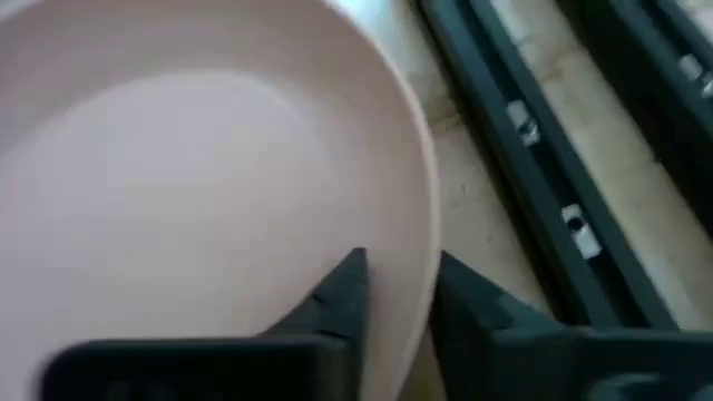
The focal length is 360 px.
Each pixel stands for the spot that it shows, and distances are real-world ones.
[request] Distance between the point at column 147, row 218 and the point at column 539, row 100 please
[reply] 5.3 inches
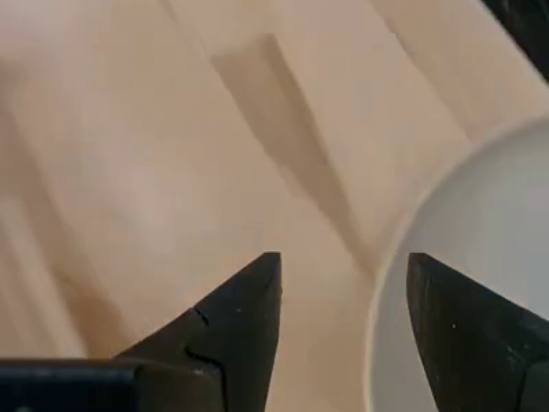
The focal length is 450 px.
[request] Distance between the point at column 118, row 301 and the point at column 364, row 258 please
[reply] 3.8 inches
